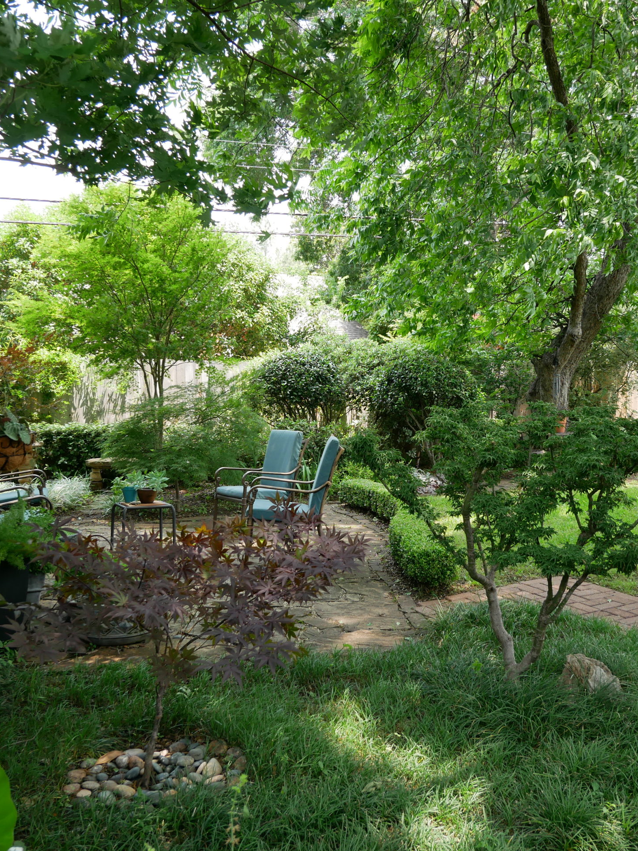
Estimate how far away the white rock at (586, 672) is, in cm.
333.0
